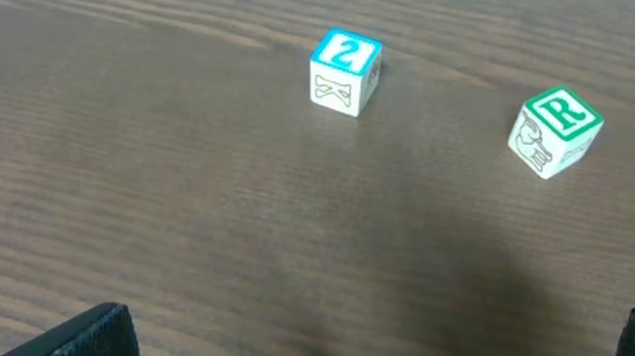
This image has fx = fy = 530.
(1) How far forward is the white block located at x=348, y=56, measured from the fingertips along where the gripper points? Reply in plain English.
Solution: Counting only the direction the gripper points, the white block located at x=348, y=56 is ahead of the jaw tips by 188 millimeters.
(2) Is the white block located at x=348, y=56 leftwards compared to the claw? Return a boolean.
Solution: True
